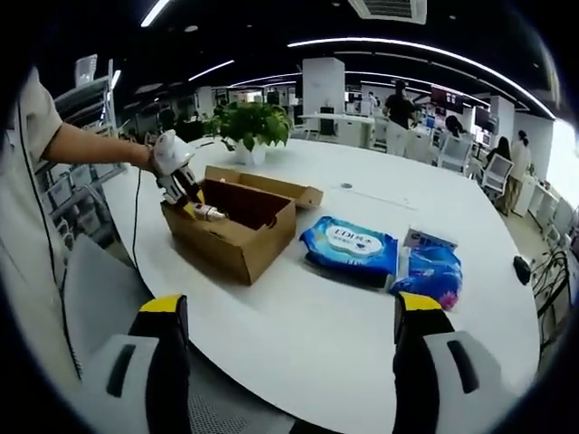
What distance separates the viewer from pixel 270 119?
0.693 metres

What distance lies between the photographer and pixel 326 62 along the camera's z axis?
13.675 ft

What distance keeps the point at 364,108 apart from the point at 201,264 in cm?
555.7

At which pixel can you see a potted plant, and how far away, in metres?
(251, 124), 0.695 metres

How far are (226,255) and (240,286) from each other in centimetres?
6.2

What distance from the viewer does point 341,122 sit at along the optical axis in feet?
9.561

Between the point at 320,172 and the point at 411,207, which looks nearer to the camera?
the point at 411,207

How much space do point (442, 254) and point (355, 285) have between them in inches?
6.70

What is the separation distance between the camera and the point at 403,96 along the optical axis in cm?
190.3

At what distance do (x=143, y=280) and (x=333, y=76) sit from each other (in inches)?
235.57

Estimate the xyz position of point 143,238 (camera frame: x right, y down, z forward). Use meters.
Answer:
(-0.410, 0.068, 0.415)

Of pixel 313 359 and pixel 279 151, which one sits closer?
pixel 313 359

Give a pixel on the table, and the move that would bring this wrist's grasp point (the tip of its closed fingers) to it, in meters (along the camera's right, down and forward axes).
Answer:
(298, 334), offset (0.001, 0.116, 0.104)

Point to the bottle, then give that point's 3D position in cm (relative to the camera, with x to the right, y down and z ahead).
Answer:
(209, 213), at (-17.3, -0.1, 38.5)

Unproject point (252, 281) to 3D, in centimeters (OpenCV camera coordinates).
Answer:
(-6.4, 11.5, 30.7)

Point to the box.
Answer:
(237, 242)

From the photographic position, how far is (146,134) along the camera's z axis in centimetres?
416.7

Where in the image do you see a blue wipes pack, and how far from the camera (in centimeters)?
[351,247], 31.5 centimeters

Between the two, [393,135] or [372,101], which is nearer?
[393,135]

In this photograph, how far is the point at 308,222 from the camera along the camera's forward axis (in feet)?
1.495

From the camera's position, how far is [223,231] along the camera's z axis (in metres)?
0.432

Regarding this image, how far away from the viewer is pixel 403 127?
2.142 metres

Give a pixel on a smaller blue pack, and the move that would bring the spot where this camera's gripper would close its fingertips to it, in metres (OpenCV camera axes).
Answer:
[434,273], offset (0.219, 0.040, 0.102)
